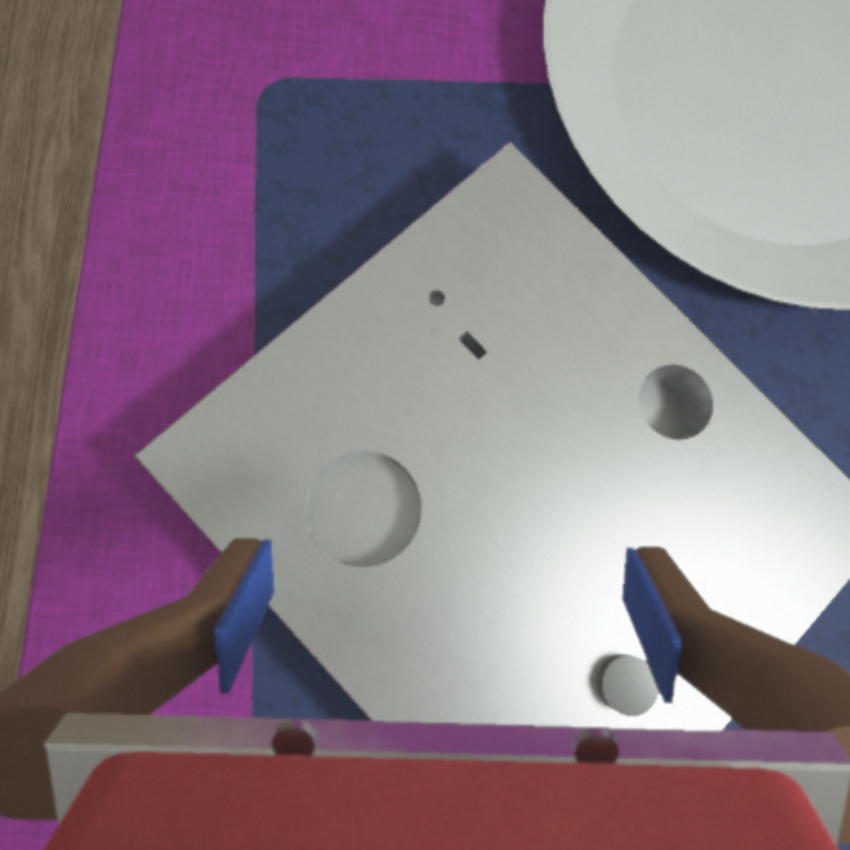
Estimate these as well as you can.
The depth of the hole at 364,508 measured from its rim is 1 centimetre.
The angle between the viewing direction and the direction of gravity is 11 deg.
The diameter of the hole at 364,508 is 4 centimetres.
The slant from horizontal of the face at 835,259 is 32 deg.
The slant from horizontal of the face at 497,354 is 1 deg.
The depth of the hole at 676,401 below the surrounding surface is 2 centimetres.
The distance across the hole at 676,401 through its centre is 3 centimetres.
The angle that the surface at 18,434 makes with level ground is 0 deg.
